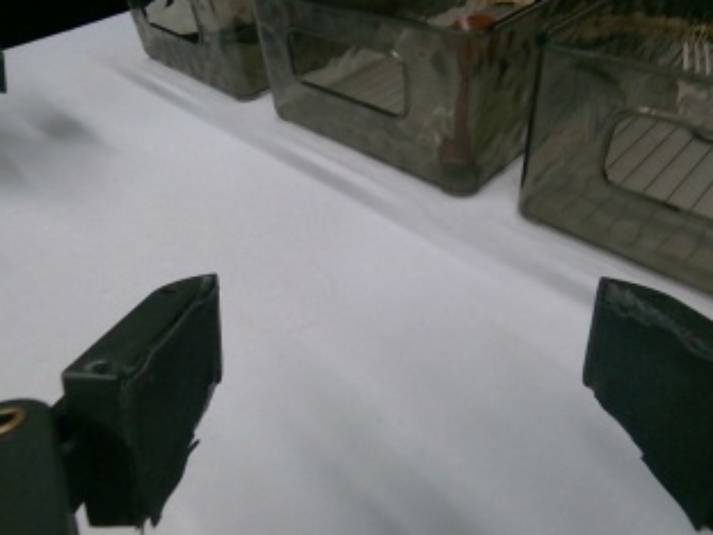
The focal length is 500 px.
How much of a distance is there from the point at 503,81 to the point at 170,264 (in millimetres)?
166

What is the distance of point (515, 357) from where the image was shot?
168 mm

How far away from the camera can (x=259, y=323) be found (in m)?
0.192

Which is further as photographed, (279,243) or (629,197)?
(279,243)

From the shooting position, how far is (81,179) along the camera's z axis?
0.286 m

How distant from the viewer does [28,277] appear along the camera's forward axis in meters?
0.227

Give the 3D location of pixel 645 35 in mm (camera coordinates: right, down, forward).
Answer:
(152, -122, 260)

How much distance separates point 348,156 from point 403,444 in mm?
166

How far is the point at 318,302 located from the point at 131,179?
154 mm

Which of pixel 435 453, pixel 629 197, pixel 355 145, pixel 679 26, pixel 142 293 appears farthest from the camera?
pixel 679 26

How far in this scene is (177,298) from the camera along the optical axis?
0.082 meters

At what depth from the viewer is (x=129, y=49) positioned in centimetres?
44.0

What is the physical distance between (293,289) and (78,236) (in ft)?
0.405

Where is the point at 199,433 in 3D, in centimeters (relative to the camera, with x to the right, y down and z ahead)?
(-5.1, 5.4, 16.2)

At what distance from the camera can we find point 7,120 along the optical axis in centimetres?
35.9

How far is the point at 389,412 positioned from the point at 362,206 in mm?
109

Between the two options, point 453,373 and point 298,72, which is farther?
point 298,72

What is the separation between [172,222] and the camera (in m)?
0.246

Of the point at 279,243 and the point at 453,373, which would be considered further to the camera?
the point at 279,243

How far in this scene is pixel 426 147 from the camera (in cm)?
23.2

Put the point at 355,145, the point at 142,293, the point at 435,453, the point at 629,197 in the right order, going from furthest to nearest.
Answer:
1. the point at 355,145
2. the point at 142,293
3. the point at 629,197
4. the point at 435,453

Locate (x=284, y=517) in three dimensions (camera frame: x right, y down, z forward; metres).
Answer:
(-0.020, 0.070, 0.138)

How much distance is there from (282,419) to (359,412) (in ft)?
0.083
